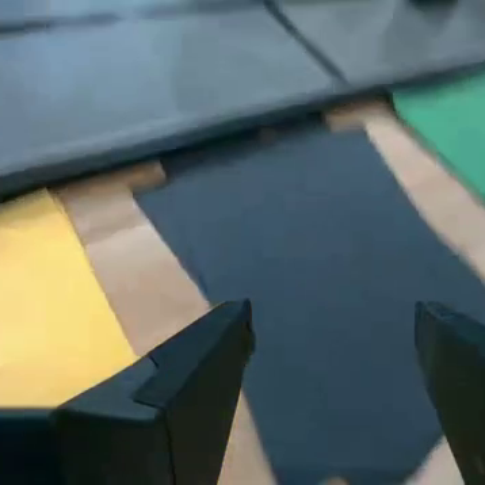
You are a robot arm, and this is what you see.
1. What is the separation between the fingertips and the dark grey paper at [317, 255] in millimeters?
Around 276 mm
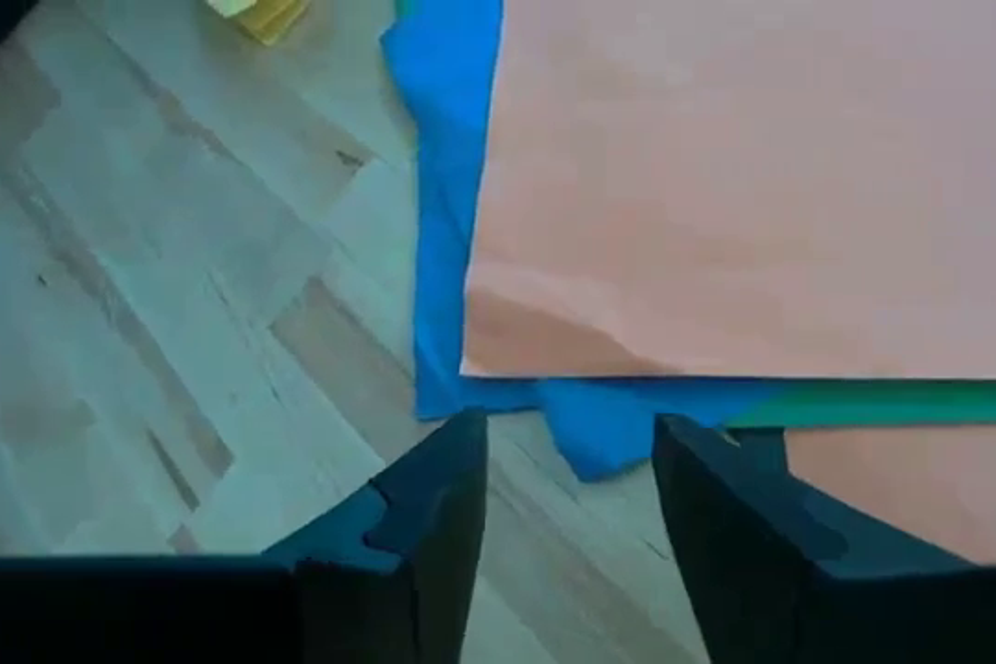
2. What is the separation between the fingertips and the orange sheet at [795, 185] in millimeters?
Around 132 mm
